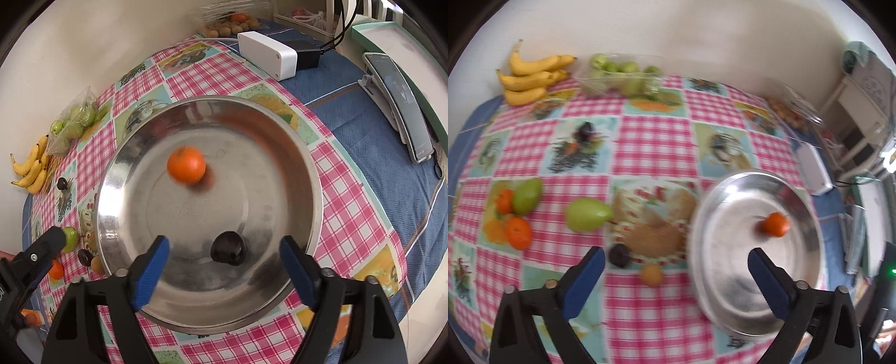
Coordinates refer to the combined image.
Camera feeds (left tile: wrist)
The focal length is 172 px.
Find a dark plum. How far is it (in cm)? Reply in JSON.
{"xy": [228, 252], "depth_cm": 13.0}
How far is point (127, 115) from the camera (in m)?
0.25
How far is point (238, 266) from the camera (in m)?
0.14
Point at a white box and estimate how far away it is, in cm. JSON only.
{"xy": [266, 56], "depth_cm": 18.0}
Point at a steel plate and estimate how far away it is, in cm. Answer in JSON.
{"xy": [280, 167], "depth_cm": 15.4}
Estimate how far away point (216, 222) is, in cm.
16.3
